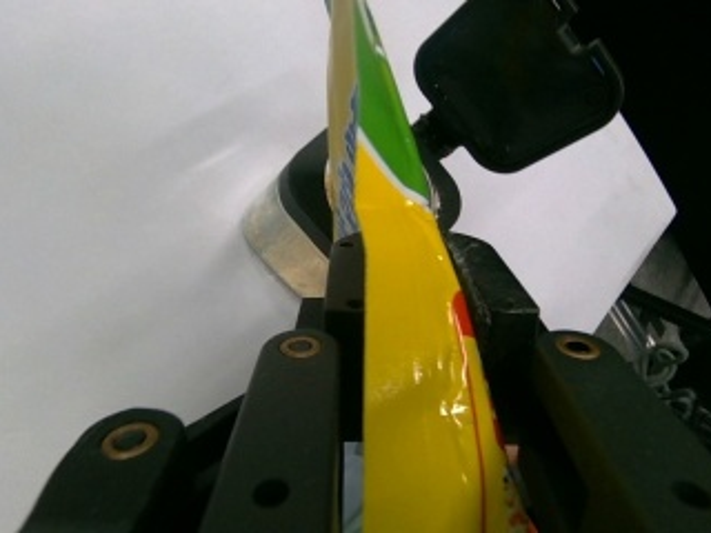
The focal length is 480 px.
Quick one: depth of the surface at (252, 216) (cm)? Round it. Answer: About 26 centimetres
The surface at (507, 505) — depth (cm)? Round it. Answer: About 7 centimetres
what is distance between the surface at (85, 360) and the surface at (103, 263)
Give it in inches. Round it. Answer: About 2 inches
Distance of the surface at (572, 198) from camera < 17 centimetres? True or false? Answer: False
